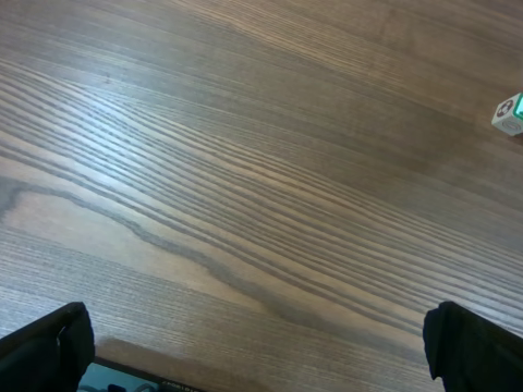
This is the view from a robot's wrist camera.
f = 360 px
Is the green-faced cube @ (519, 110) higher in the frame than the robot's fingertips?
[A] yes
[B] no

A

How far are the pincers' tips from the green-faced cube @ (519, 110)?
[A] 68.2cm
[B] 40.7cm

B

